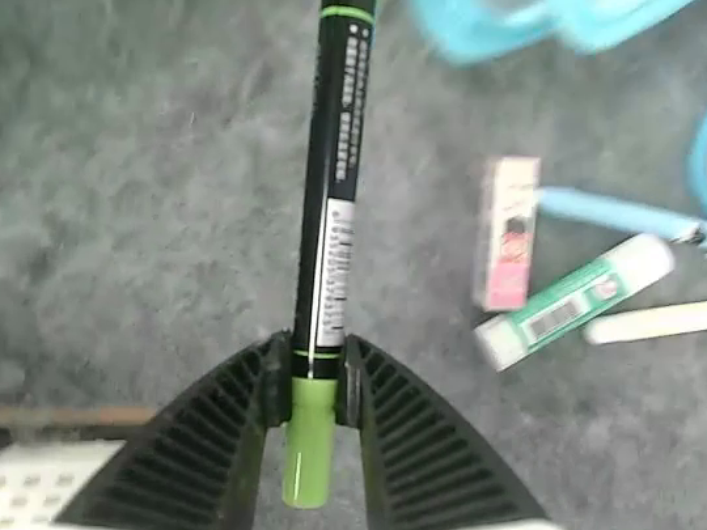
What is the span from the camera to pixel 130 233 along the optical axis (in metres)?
0.214

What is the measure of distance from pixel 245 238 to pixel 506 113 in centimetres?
11.5

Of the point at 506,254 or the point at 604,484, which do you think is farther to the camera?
the point at 604,484

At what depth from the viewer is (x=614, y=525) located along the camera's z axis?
0.886 feet

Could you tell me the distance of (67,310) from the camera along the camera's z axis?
21.5cm

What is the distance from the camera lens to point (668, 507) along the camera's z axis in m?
0.274

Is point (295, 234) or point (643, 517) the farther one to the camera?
point (643, 517)

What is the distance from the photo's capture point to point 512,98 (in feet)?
0.776

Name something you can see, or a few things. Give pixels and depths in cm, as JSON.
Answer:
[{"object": "pink eraser", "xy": [508, 234], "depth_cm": 22.5}, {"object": "black-and-green marker", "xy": [334, 207], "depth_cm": 12.3}]

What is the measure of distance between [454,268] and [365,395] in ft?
0.431

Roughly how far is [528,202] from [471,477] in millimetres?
152

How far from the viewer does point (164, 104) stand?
210mm

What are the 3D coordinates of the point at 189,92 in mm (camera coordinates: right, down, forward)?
(-58, -62, 210)

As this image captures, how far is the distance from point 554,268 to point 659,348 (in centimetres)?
6.3

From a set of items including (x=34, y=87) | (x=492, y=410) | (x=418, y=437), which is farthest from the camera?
(x=492, y=410)

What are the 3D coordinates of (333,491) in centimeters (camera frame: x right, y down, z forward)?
(-0.8, 9.2, 24.1)

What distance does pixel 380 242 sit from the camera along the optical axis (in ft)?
0.755

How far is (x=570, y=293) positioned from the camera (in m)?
0.233
